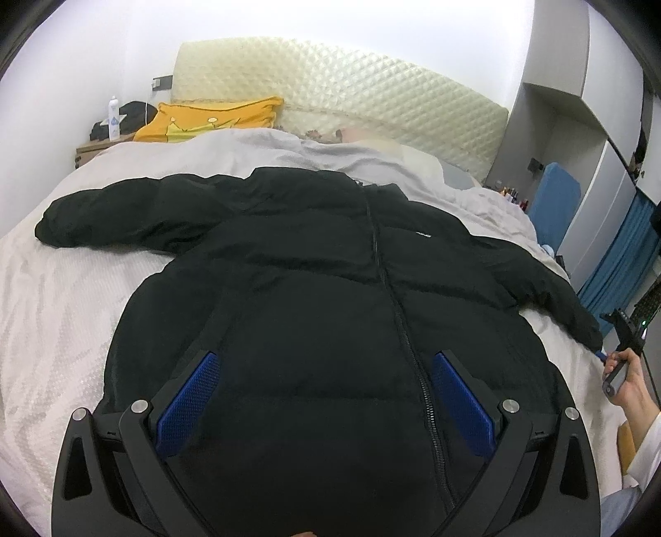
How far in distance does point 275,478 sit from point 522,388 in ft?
0.909

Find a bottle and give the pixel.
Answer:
(112, 117)

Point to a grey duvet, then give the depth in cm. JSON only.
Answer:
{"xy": [288, 149], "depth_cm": 61.9}

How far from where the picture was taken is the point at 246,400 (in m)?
0.161

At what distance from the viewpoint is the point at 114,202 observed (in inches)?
11.64

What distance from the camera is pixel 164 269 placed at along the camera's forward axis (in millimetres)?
259

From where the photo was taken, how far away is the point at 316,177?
470 millimetres

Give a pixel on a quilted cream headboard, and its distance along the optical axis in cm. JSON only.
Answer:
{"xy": [351, 95], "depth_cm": 93.8}

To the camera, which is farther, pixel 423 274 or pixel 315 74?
pixel 315 74

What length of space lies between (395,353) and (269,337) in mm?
113

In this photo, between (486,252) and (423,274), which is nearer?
(423,274)

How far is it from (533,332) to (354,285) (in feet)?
1.100

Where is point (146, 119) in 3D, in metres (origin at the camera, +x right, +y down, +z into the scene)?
(-0.900, -0.796, 0.857)

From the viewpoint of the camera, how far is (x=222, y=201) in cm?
35.8

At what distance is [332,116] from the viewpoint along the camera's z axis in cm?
99.7

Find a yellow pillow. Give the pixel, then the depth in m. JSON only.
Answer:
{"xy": [210, 120], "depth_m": 0.824}

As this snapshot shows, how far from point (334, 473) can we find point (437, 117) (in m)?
1.334

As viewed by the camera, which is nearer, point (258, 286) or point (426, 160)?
point (258, 286)

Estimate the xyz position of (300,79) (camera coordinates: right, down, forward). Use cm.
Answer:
(-11.3, -88.5, 88.5)

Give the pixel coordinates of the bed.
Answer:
(62, 298)

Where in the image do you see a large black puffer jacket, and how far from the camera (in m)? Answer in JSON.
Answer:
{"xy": [322, 298], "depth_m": 0.264}

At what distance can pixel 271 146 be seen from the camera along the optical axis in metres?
0.620

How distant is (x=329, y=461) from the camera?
0.437ft
